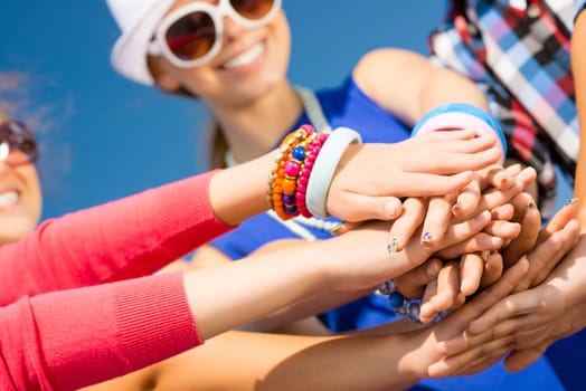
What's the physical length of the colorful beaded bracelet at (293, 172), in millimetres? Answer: About 73 mm.
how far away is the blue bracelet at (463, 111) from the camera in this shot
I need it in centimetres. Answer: About 101 cm.
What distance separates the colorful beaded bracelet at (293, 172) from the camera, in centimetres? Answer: About 98 cm.
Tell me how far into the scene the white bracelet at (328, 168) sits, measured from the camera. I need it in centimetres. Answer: About 97 cm.
